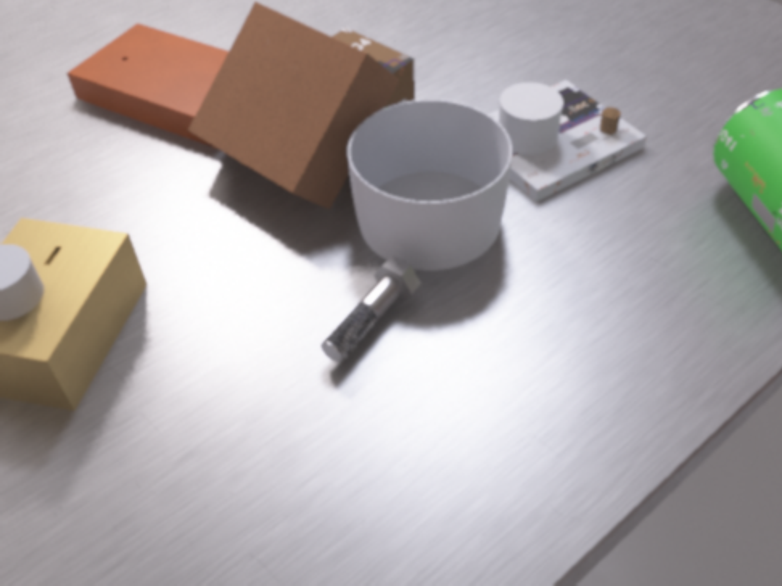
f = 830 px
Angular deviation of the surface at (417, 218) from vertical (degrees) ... 1
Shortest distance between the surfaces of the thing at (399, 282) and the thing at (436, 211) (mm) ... 11
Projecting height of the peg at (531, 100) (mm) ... 31
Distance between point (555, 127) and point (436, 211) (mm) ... 147
